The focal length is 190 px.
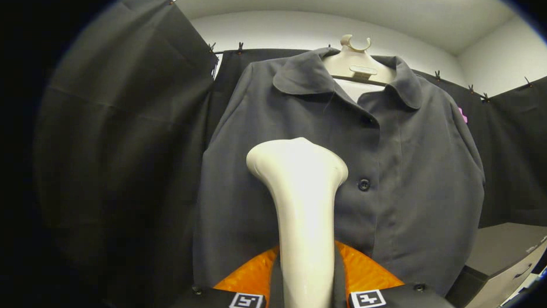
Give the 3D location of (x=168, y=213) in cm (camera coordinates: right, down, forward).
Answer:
(-46.6, 27.7, 70.3)

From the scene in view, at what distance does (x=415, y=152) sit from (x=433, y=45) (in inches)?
117.09

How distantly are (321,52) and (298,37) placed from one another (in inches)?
72.63

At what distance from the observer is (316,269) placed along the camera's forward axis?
0.089m

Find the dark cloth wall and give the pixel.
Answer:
(122,141)

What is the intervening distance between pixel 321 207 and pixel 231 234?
5.21 inches

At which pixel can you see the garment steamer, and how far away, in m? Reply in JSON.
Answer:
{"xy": [304, 228], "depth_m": 0.110}

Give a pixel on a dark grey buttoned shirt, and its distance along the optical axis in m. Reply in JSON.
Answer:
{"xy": [393, 182], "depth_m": 0.212}

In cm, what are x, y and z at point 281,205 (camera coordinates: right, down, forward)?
(0.4, 4.0, 12.7)

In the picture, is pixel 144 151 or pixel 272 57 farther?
pixel 272 57

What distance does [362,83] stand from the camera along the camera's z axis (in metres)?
0.279

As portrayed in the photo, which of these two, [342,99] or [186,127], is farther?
[186,127]

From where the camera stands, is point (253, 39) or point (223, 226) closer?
point (223, 226)

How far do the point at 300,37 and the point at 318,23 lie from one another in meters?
0.413

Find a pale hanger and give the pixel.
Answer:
(355, 61)

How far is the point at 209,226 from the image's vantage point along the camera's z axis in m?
0.197

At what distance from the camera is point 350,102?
0.229 m

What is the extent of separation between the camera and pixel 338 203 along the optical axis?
21.3 centimetres

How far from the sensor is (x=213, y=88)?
1.108 metres

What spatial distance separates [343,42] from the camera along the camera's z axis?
0.321m

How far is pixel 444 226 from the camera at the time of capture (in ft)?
0.578
